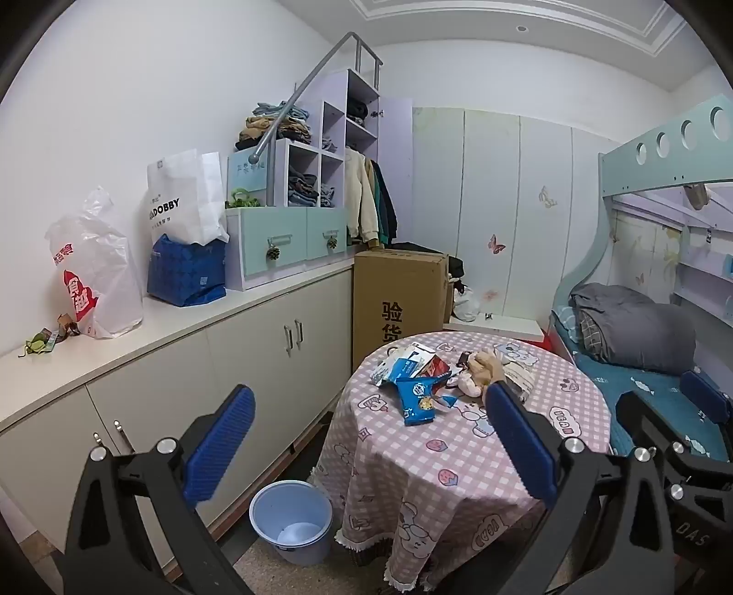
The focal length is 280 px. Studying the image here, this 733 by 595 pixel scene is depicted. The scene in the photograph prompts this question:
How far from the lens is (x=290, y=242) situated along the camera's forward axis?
111.0 centimetres

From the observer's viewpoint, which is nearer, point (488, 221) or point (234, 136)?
point (234, 136)

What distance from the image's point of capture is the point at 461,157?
1.679 m

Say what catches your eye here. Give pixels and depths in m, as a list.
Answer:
- round table [426, 462]: 0.348 m
- beige crumpled wad [481, 371]: 0.482 m
- cardboard box [399, 298]: 1.381 m
- low white cabinet [183, 348]: 0.604 m
- light blue bin [293, 520]: 0.764 m
- blue snack wrapper [416, 399]: 0.453 m

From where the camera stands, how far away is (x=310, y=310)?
115.5 centimetres

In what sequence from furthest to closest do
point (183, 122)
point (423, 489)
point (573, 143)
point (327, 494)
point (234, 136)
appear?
point (573, 143)
point (234, 136)
point (183, 122)
point (327, 494)
point (423, 489)

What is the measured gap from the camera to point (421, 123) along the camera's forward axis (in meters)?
1.701

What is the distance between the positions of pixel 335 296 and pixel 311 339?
251 mm

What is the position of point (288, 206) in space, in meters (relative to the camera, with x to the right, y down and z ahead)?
(-0.327, -0.405, 1.061)

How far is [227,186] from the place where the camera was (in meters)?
1.139

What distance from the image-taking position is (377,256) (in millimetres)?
1366

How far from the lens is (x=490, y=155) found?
5.248 feet

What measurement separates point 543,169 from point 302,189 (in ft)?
5.163

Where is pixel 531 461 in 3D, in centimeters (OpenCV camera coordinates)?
(5.1, 4.9, 6.8)

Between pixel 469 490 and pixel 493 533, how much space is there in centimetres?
10.9

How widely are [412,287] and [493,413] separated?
1.260 m

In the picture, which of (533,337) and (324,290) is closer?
(324,290)

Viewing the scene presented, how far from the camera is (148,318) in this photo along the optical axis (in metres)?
0.650
